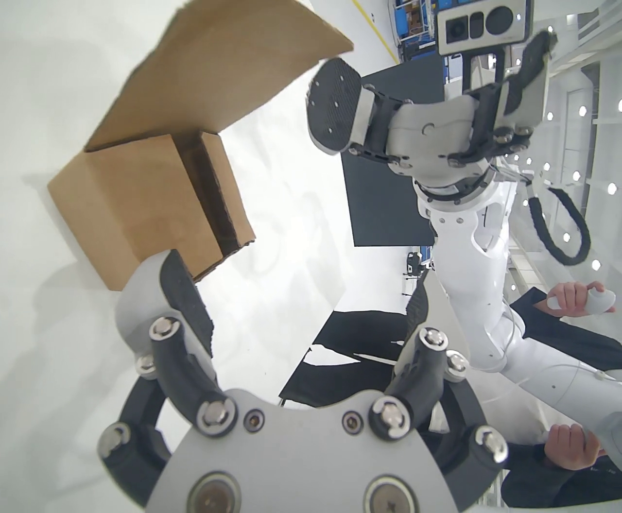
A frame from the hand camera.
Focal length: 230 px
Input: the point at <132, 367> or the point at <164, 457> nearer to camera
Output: The point at <164, 457>
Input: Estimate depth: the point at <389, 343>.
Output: About 74.5 centimeters
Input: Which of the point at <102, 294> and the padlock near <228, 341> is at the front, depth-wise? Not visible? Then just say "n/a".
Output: n/a
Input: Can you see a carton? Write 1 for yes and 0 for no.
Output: 1
